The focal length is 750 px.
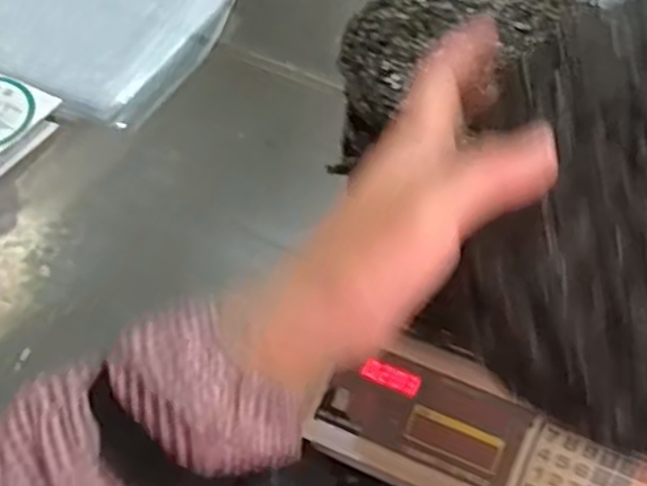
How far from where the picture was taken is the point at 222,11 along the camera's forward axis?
1342 millimetres

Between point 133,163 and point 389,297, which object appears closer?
point 389,297

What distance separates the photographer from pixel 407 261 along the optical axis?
0.278 meters

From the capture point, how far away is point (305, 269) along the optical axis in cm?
29.3

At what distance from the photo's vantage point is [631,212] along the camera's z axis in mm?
282

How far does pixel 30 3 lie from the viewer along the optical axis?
4.603 feet

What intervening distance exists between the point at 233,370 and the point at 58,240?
0.838 metres

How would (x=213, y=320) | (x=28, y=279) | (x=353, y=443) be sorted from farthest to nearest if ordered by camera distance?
(x=28, y=279)
(x=353, y=443)
(x=213, y=320)

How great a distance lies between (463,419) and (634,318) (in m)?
0.386

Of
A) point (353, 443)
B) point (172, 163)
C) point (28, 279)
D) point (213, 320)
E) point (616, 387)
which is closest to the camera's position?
point (616, 387)

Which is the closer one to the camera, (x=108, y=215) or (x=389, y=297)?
(x=389, y=297)

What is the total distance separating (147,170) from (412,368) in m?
0.646

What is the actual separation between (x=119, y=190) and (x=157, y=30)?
32.2cm

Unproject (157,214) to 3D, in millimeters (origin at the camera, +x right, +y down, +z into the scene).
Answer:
(-236, -41, 1142)

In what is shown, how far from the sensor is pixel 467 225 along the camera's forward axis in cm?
28.1

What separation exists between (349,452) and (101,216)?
23.28 inches

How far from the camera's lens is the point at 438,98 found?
319 mm

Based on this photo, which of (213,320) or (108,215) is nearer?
(213,320)

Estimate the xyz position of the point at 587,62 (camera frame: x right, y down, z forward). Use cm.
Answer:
(11.2, -7.7, 30.8)

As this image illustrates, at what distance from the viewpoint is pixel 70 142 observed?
117.6 centimetres

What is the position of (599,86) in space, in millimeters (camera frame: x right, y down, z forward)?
(116, -66, 304)

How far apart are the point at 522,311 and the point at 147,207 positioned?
913mm

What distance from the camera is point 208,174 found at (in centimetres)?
120.0
